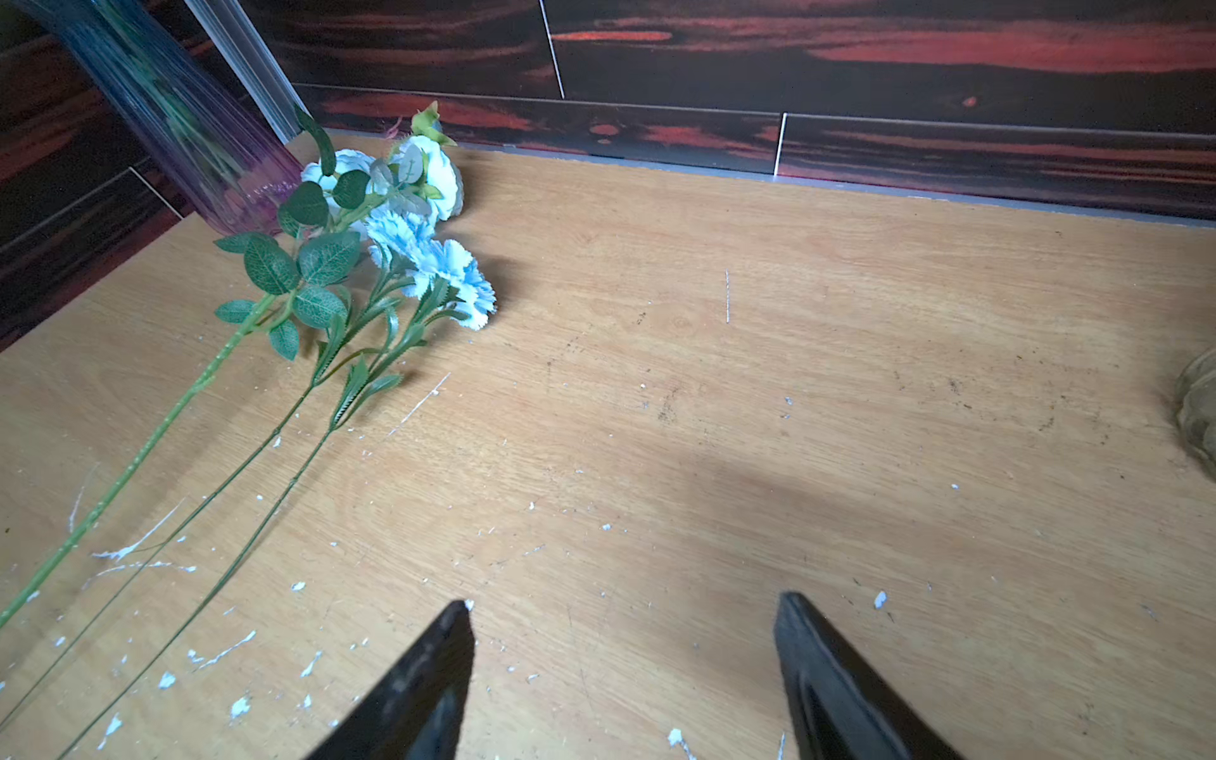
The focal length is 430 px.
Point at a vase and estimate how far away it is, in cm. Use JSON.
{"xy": [221, 156], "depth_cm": 40.3}
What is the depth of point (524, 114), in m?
0.48
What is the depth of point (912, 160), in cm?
36.6
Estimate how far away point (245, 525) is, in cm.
26.8
